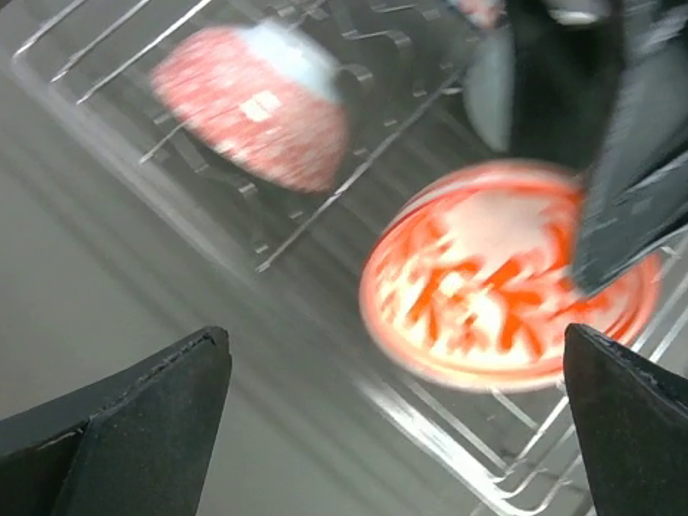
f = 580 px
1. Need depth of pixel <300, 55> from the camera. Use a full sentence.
Seen from the camera, pixel <300, 55> lies at a depth of 0.301 meters.
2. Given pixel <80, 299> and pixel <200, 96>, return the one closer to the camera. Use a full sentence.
Between pixel <80, 299> and pixel <200, 96>, the lens is nearest to pixel <200, 96>.
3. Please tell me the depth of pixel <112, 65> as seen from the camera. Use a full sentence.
By my estimate, pixel <112, 65> is 0.430 meters from the camera.
